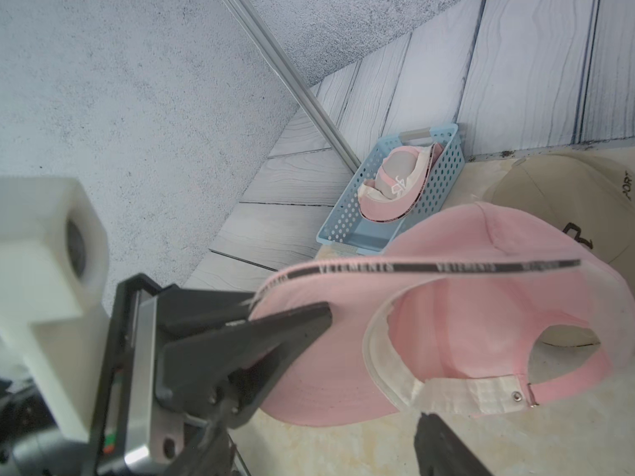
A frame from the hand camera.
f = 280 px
[request] Compute the lateral displacement of the beige cap at pixel (574, 195) from the center of the fingertips.
a) right 27.6 centimetres
b) left 27.6 centimetres
[reply] a
[request] What's the range from the camera to the beige cap at pixel (574, 195)?
a) 14.5 centimetres
b) 31.6 centimetres
[reply] b
